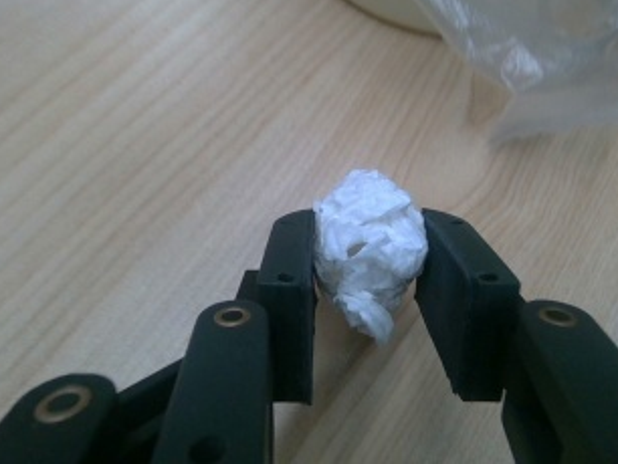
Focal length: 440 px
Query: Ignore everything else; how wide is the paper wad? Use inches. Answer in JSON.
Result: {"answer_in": 0.9}
